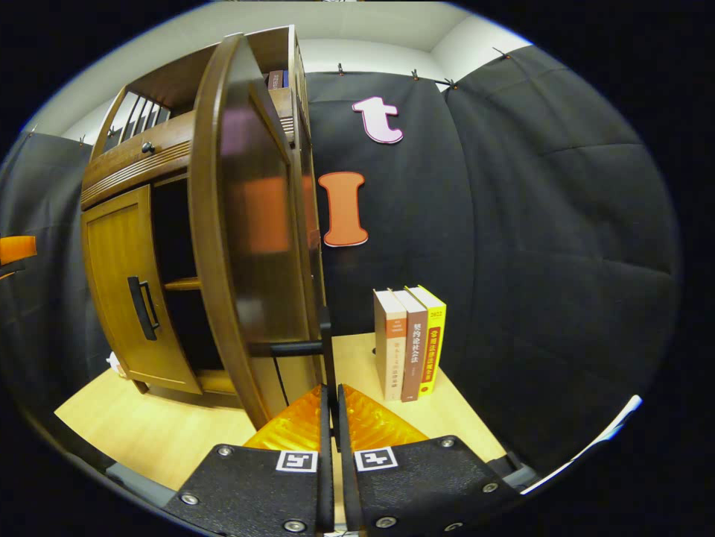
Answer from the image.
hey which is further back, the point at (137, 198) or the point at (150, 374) the point at (150, 374)
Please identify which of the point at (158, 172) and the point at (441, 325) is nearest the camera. the point at (158, 172)
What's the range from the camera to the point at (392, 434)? 3.0 in
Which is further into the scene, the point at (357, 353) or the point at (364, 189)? the point at (364, 189)
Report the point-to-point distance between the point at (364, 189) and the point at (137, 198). 31.5 in
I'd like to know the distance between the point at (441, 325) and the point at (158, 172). 26.8 in
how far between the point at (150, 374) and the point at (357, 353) 26.7 in
